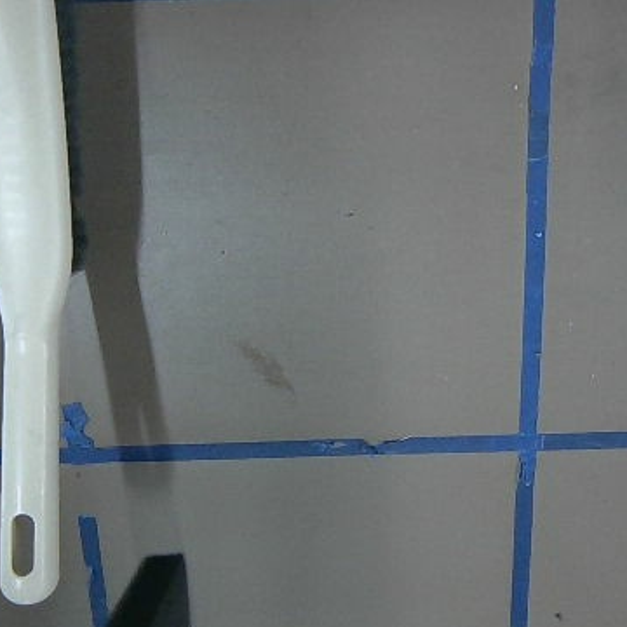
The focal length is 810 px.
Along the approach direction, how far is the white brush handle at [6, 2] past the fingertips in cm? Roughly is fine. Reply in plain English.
About 18 cm along the axis.
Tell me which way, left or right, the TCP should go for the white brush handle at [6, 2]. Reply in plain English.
For the white brush handle at [6, 2], it's left.
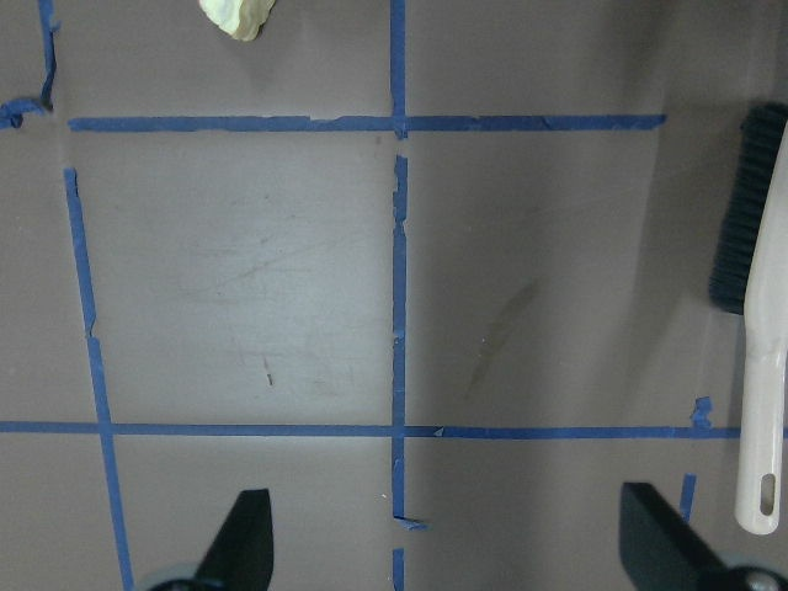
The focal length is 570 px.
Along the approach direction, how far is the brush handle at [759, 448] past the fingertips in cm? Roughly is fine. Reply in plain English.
About 21 cm along the axis.
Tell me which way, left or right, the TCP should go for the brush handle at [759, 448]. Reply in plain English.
For the brush handle at [759, 448], it's right.
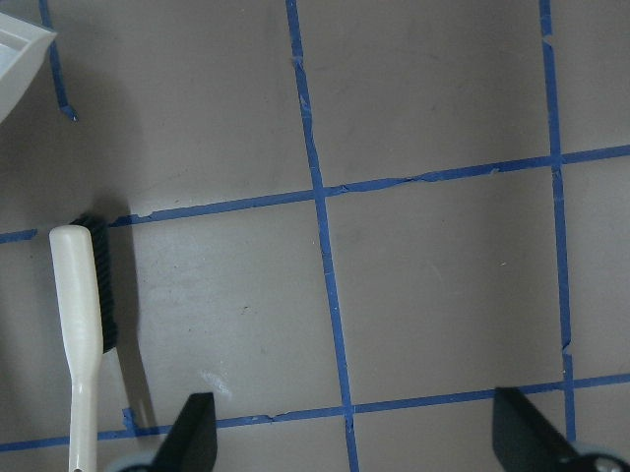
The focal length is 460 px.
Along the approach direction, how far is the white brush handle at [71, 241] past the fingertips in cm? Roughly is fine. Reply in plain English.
About 27 cm along the axis.
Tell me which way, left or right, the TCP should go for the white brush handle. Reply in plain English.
For the white brush handle, it's left.
